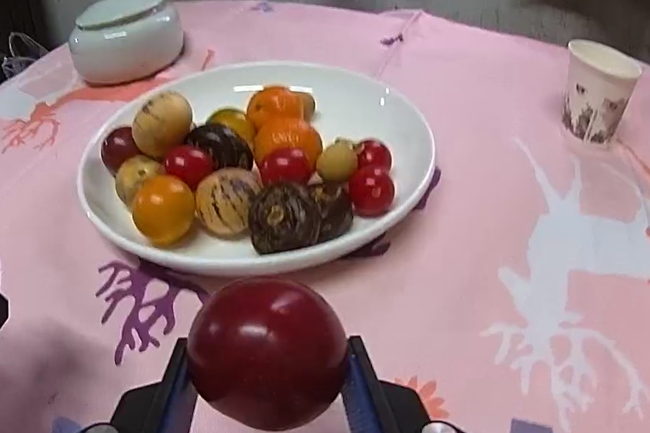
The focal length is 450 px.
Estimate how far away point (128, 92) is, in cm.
45.1
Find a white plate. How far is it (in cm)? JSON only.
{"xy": [353, 106], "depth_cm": 36.7}
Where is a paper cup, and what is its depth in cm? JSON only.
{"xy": [601, 76], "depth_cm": 27.6}
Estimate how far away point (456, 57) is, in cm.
44.4
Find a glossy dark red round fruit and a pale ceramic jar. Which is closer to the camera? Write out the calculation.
Glossy dark red round fruit: pixel (268, 345), depth ≈ 10.1 cm
Pale ceramic jar: pixel (129, 37), depth ≈ 44.2 cm
Comparison: 10.1 < 44.2
Closer: glossy dark red round fruit
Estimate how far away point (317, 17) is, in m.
0.560
